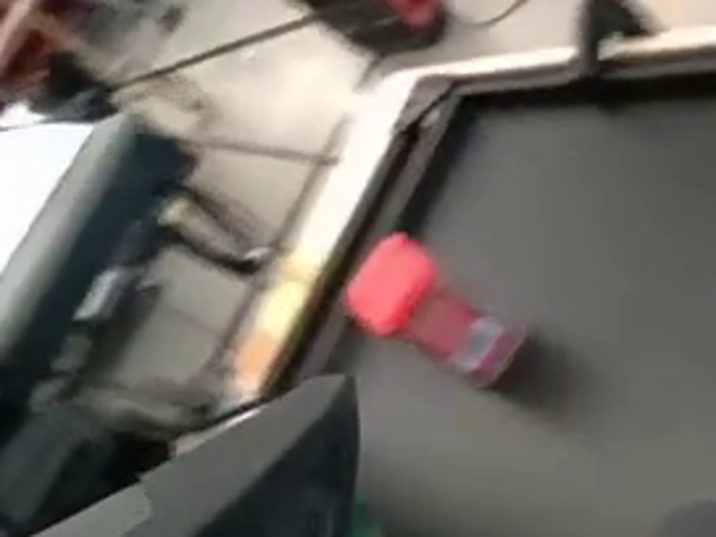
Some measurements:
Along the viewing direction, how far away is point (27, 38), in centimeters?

428.9

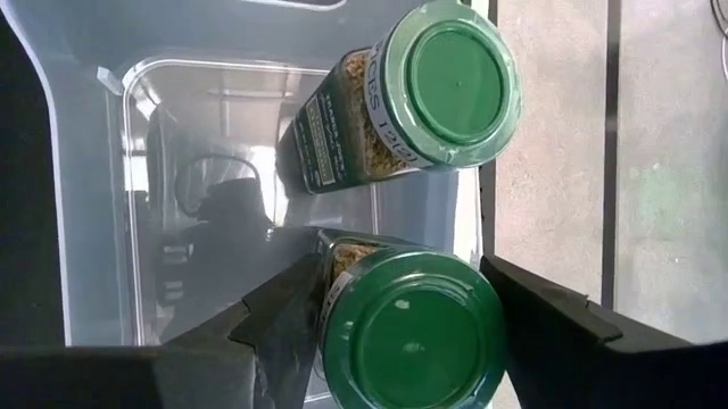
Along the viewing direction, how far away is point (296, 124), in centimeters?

17.5

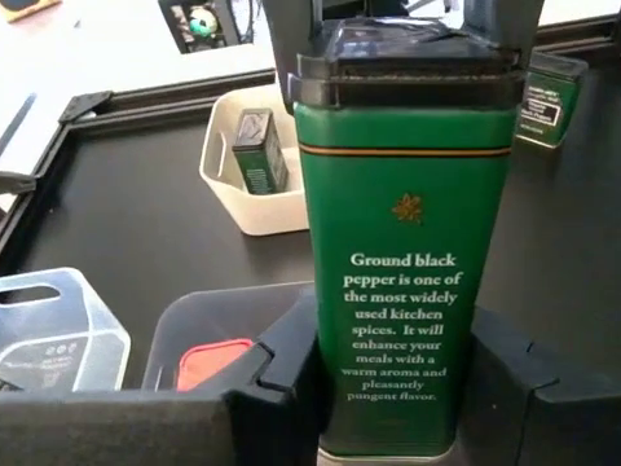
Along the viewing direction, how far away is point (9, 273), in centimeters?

45.2

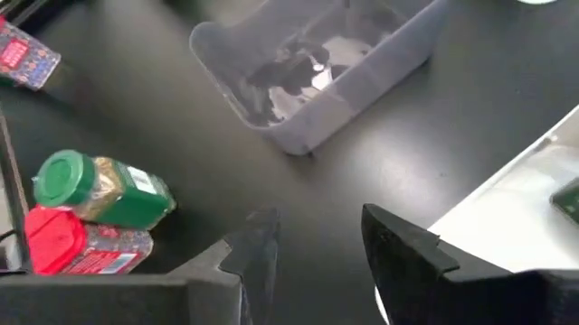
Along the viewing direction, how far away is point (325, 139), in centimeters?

28.8

